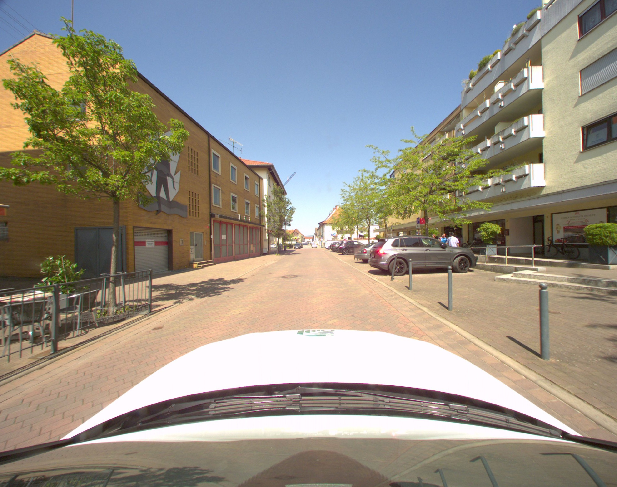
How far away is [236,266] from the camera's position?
52.5ft

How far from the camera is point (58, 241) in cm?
1123

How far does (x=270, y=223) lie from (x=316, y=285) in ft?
88.3

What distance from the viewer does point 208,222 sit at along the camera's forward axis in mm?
17726

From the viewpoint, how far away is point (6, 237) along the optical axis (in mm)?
11707

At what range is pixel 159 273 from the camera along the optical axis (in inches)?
504

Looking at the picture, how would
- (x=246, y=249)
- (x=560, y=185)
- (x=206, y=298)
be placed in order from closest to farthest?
(x=206, y=298)
(x=560, y=185)
(x=246, y=249)

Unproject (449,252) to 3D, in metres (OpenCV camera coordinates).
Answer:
(5.64, 0.42, 9.50)

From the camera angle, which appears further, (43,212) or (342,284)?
(43,212)

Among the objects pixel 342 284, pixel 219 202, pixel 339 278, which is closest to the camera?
pixel 342 284

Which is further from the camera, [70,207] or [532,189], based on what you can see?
[532,189]

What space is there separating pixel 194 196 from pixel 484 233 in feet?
60.1

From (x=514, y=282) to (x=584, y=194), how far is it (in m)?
6.01

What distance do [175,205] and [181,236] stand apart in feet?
6.28

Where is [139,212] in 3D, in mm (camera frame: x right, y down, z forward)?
(-8636, -1479, 11516)

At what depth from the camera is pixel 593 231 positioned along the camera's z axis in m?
7.81

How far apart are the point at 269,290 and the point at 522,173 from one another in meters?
15.7

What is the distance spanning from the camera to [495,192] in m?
15.5

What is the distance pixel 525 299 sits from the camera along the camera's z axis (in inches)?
212

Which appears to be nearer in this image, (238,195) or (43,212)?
(43,212)

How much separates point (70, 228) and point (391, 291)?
1484cm

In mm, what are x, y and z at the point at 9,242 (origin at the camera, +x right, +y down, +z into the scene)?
(-15178, -3, 11547)

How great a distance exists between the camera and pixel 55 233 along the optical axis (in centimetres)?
1124
